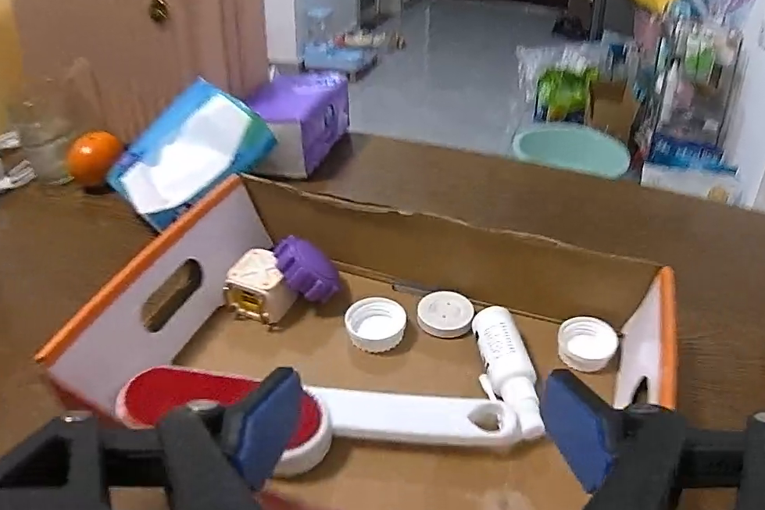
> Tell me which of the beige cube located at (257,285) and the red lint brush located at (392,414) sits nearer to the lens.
Of the beige cube located at (257,285) and the red lint brush located at (392,414), the camera is closer to the red lint brush.
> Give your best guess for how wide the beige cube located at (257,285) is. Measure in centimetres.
A gripper closing on the beige cube located at (257,285) needs an opening of about 5.1 cm.
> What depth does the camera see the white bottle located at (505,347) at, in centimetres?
In this image, the depth of the white bottle located at (505,347) is roughly 35.6 cm.
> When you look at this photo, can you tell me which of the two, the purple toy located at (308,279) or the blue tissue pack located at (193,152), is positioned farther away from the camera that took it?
Comparing the blue tissue pack located at (193,152) and the purple toy located at (308,279), the more distant object is the blue tissue pack.
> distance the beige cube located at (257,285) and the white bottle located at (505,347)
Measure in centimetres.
The distance of the beige cube located at (257,285) from the white bottle located at (505,347) is about 17.2 cm.
